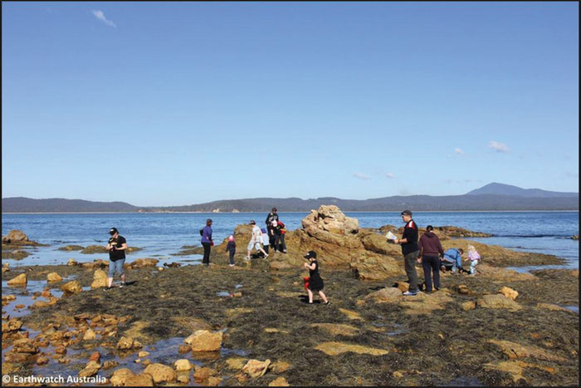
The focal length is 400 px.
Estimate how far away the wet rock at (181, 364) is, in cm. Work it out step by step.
Endpoints: (173, 365), (192, 365)
Physical size: about 39.0 cm
Apparent size = 192 - 173 = 19 px
Distance = focal length * physical size / apparent size = 400 * 39.0 / 19 = 821.1 cm
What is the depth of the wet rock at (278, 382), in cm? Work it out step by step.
Endpoints: (268, 384), (289, 384)
Physical size: about 40.7 cm
Apparent size = 289 - 268 = 21 px
Distance = focal length * physical size / apparent size = 400 * 40.7 / 21 = 775.2 cm
